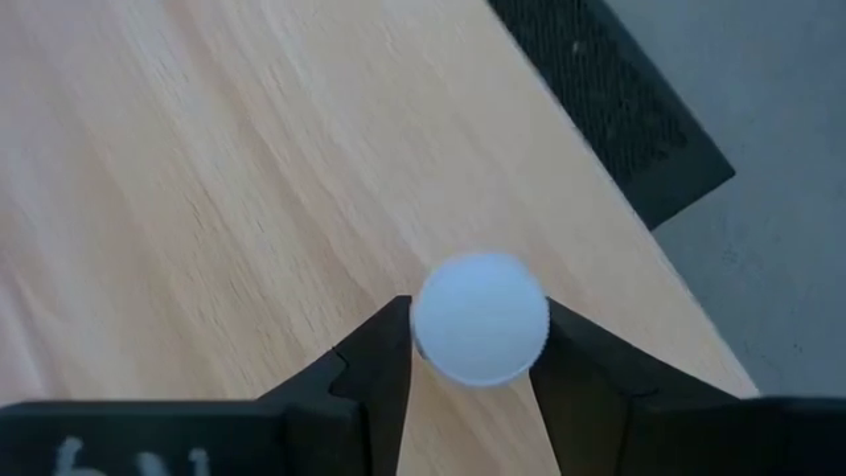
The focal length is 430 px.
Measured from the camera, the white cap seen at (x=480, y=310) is 8 centimeters away.
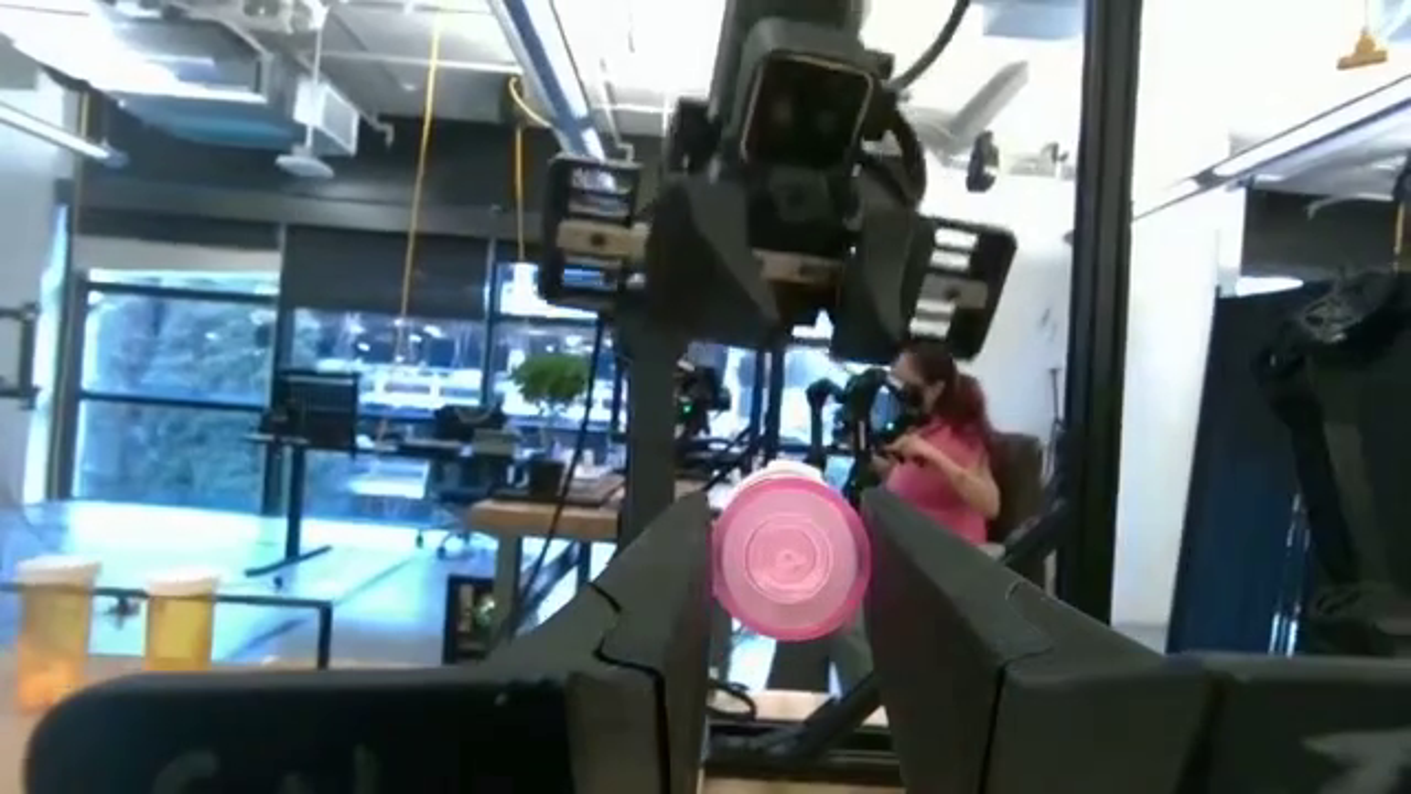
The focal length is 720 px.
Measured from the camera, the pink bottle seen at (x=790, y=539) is 10 centimeters away.
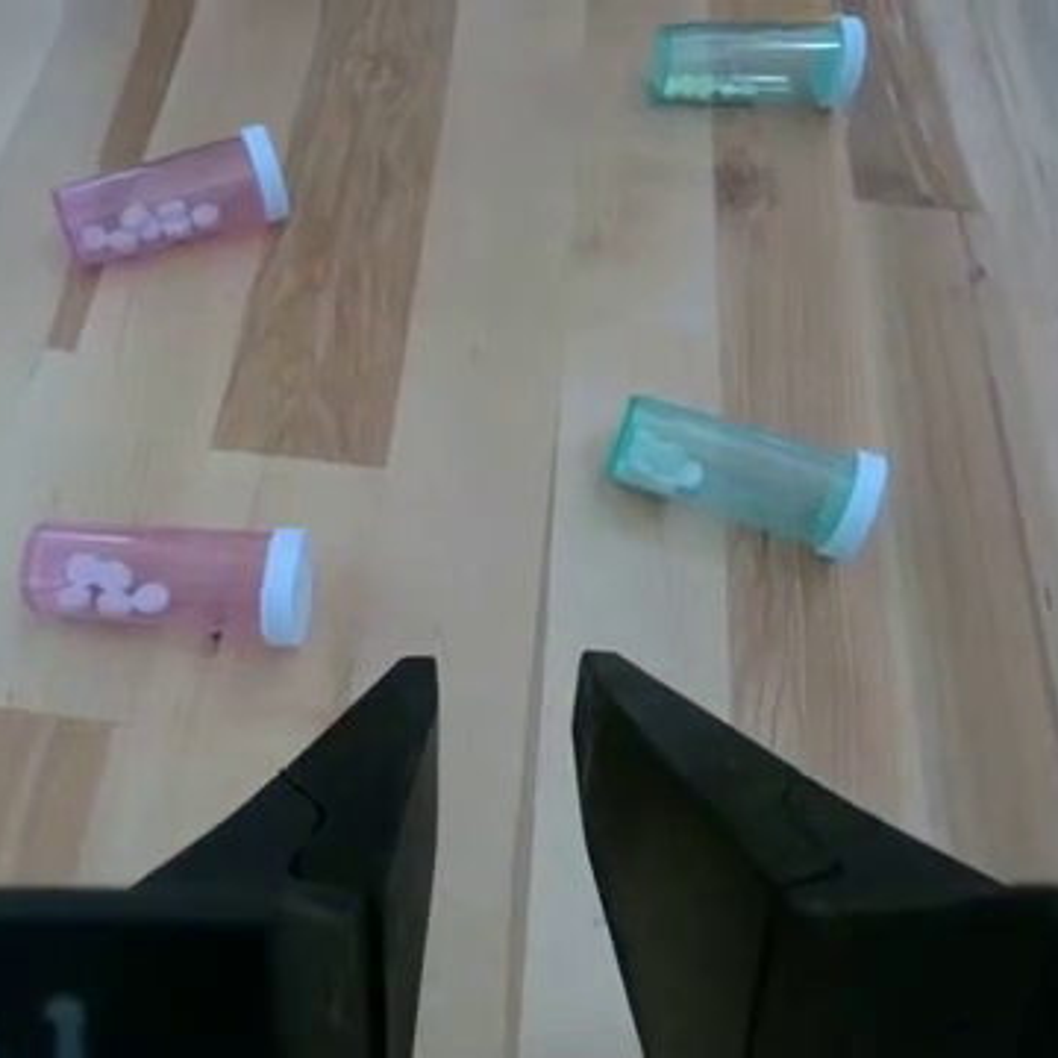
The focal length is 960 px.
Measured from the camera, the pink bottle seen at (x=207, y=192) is 27 centimeters away.
